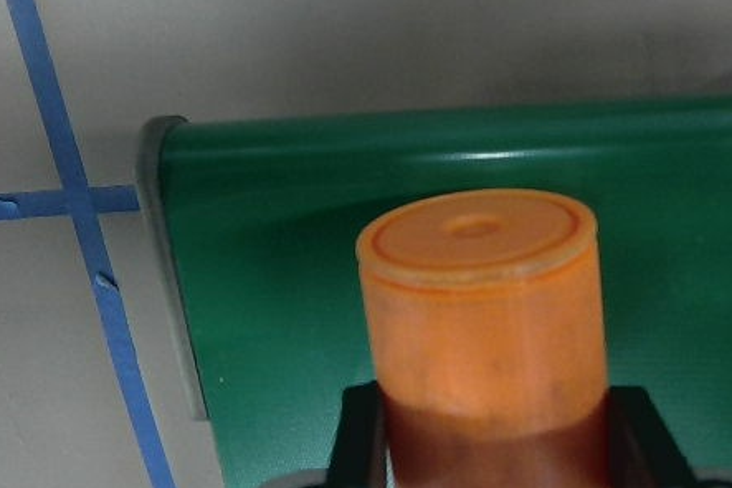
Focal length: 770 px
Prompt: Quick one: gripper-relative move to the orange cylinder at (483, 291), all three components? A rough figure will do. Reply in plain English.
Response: Looks like 4 mm to the left, 37 mm up and 26 mm back.

